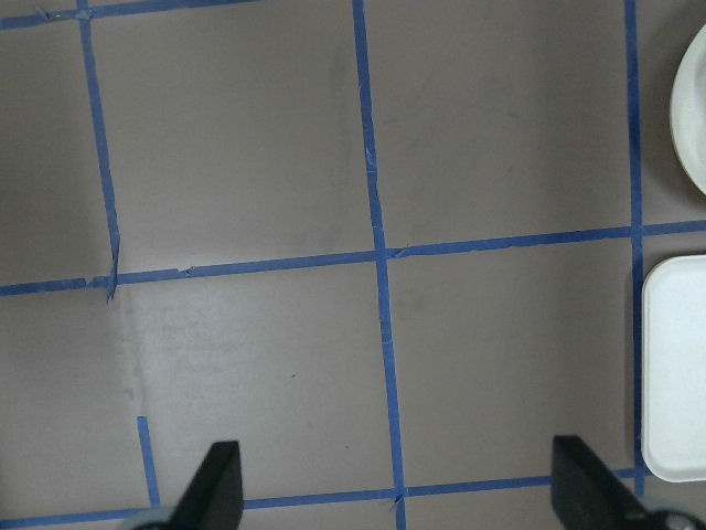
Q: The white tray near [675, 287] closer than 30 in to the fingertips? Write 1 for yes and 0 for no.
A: 1
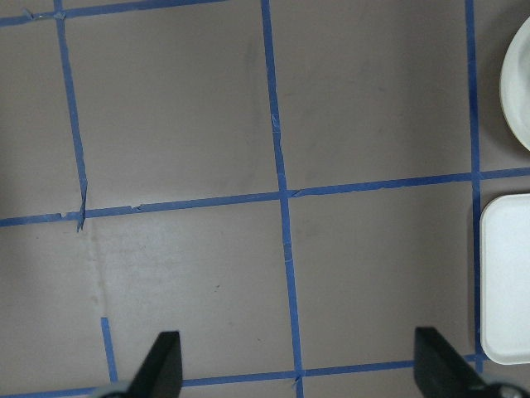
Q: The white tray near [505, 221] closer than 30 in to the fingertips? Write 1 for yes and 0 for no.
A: 1
